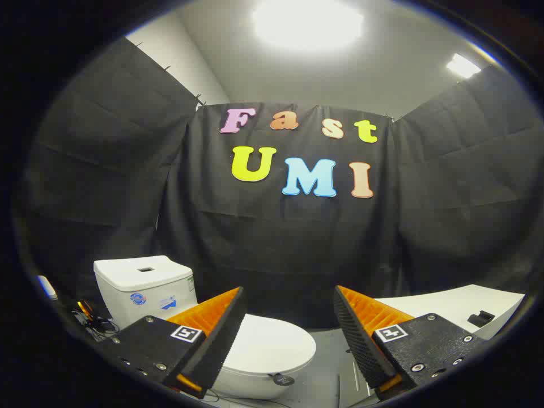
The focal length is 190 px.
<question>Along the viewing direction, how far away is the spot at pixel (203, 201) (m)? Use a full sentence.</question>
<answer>Seen from the camera, the spot at pixel (203, 201) lies at a depth of 1.220 metres.</answer>
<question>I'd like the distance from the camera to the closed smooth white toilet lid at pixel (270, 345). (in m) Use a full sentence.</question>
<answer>Measured from the camera, the closed smooth white toilet lid at pixel (270, 345) is 0.381 metres away.</answer>
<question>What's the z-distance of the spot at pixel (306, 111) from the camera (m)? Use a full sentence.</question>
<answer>The spot at pixel (306, 111) appears at a camera distance of 1.344 metres.</answer>
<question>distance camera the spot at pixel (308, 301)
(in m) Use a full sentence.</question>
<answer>The camera sees the spot at pixel (308, 301) at a depth of 1.115 metres.</answer>
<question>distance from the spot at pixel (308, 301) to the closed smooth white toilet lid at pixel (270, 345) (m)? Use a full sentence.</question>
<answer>The segment joining the spot at pixel (308, 301) and the closed smooth white toilet lid at pixel (270, 345) has a length of 0.841 metres.</answer>
